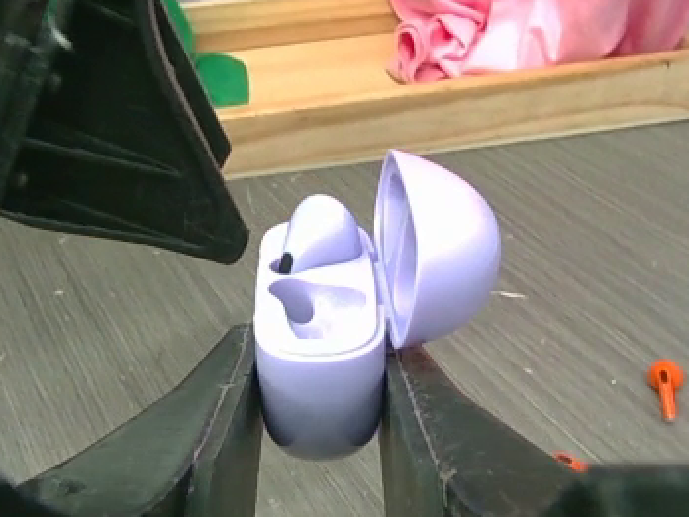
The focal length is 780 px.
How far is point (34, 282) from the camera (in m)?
0.486
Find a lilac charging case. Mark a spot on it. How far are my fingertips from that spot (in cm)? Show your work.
Where the fingertips would meet: at (320, 346), depth ~ 14.9 cm
Lilac charging case: at (424, 274), depth ~ 11.1 cm
Forward = object depth - fingertip depth = 11.1 - 14.9 = -3.8 cm
Right of the fingertips ~ 1.5 cm
Down from the fingertips ~ -1.5 cm
Straight-line distance = sqrt(forward**2 + right**2 + down**2) = sqrt((-3.8)**2 + 1.5**2 + (-1.5)**2) = 4.4 cm
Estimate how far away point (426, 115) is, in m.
0.558
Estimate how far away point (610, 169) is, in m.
0.546
